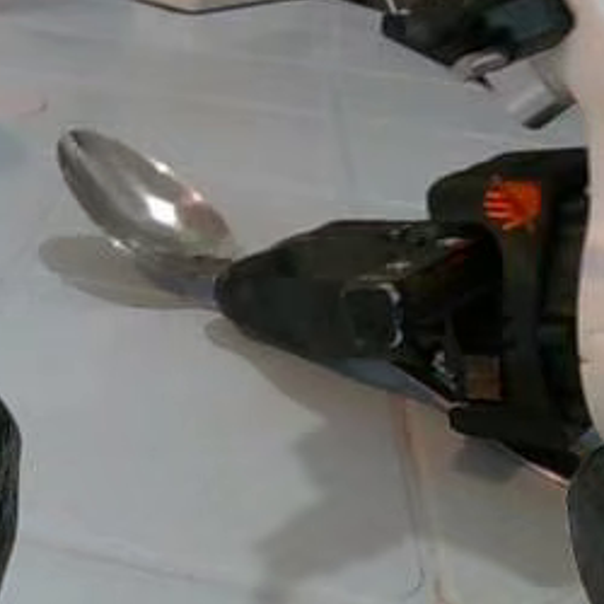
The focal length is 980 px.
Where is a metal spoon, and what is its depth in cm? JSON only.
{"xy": [160, 218], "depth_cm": 28.6}
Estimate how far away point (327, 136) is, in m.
0.436
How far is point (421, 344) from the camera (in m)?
0.221
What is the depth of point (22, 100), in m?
0.449
